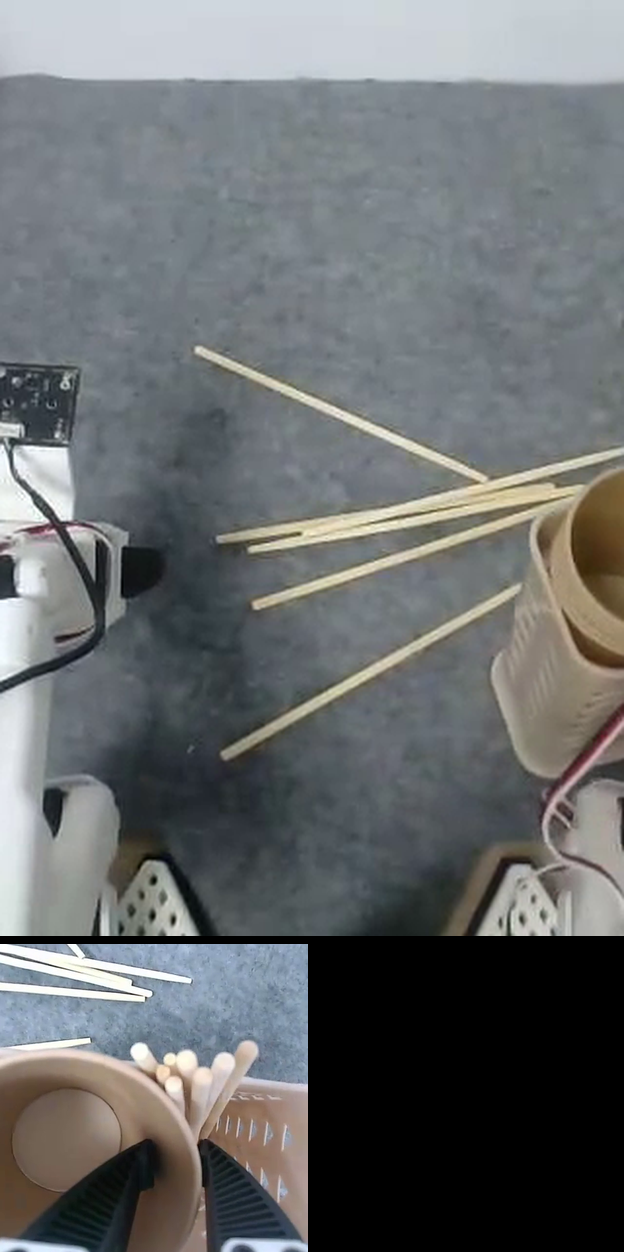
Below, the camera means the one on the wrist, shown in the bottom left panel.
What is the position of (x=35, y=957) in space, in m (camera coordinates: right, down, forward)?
(-0.088, -0.105, 0.240)

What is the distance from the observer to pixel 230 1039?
10.76 inches

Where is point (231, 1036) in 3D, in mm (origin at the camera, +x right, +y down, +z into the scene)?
(69, -55, 273)

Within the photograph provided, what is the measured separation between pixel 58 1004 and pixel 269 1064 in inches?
7.46

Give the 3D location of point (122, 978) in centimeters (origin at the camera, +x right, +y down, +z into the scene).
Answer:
(-2.5, -9.5, 25.1)

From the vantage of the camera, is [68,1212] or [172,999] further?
[172,999]

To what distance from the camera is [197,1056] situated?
27.0 cm

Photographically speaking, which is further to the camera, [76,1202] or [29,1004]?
[29,1004]

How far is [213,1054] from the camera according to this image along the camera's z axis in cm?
27.2

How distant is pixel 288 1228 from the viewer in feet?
0.27

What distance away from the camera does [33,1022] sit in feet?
0.81

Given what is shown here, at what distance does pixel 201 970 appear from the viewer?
263 mm

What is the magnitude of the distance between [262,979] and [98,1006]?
0.15m

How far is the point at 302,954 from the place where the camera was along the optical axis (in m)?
0.28

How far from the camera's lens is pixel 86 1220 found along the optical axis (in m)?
0.09

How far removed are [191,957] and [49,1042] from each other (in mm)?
136

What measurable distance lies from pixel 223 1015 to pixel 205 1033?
0.02 m

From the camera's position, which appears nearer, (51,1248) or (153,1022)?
(51,1248)

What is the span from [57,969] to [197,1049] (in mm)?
127

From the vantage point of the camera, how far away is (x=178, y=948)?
0.846 ft

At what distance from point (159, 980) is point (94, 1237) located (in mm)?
221
